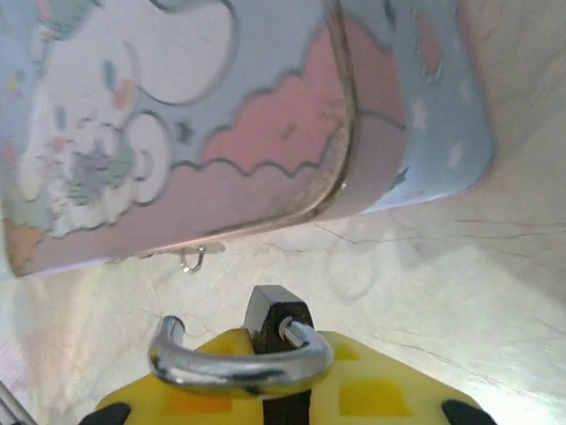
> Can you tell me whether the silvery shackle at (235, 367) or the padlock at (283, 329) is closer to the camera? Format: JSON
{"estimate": "silvery shackle"}
